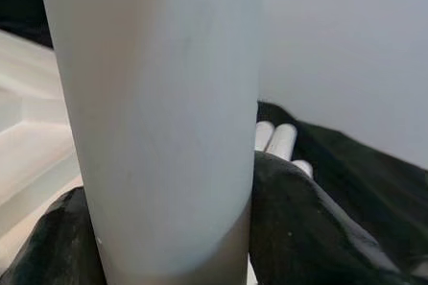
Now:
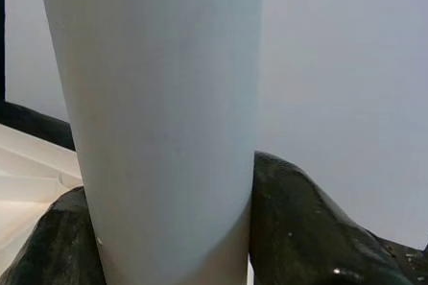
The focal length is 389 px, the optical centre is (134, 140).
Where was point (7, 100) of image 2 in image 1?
hidden
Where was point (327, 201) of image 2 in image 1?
on the gripper
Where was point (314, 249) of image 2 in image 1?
on the gripper
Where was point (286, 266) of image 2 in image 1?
on the gripper
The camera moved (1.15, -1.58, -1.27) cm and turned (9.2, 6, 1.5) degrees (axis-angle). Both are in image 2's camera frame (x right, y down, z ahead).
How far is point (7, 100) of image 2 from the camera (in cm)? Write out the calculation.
In image 1: hidden, so can't triangulate
Estimated depth ≈ 84.2 cm
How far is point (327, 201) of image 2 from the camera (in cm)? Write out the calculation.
In image 1: it moves with the camera, so can't triangulate
Estimated depth ≈ 6.6 cm
